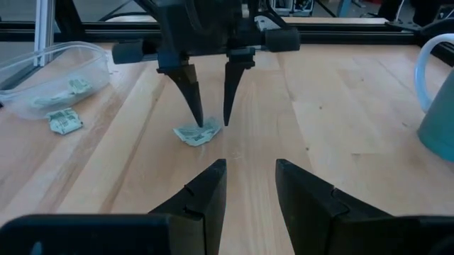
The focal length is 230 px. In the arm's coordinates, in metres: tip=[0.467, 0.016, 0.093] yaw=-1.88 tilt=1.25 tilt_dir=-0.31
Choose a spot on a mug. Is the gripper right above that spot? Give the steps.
Mug: pixel (435, 131)
Going straight down, the gripper lands: below the image
Offset right in the image ≈ 0.210 m
Offset up in the image ≈ 0.113 m
Image right, in the arm's axes = (cos(yaw), sin(yaw)) = (cos(-1.88), sin(-1.88)) = (-0.304, -0.953)
Image up, in the arm's axes = (-sin(yaw), cos(yaw)) = (0.953, -0.304)
Move = offset right * image right + offset up * image up = 0.210 * (-0.304, -0.953) + 0.113 * (0.953, -0.304) = (0.044, -0.234) m
Goal = tip + move = (0.467, 0.016) + (0.044, -0.234) = (0.511, -0.218) m
Length of the move = sqrt(0.044^2 + (-0.234)^2) = 0.238 m
Lined up (within 0.02 m)? 0.238 >= 0.02, so no
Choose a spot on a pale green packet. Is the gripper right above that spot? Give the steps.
Pale green packet: pixel (194, 134)
Going straight down, the gripper lands: below the image
Offset right in the image ≈ -0.052 m
Offset up in the image ≈ 0.131 m
Image right, in the arm's axes = (cos(yaw), sin(yaw)) = (cos(-1.88), sin(-1.88)) = (-0.304, -0.953)
Image up, in the arm's axes = (-sin(yaw), cos(yaw)) = (0.953, -0.304)
Move = offset right * image right + offset up * image up = -0.052 * (-0.304, -0.953) + 0.131 * (0.953, -0.304) = (0.141, 0.010) m
Goal = tip + move = (0.467, 0.016) + (0.141, 0.010) = (0.608, 0.026) m
Length of the move = sqrt(0.141^2 + 0.010^2) = 0.141 m
Lined up (within 0.02 m)? 0.141 >= 0.02, so no
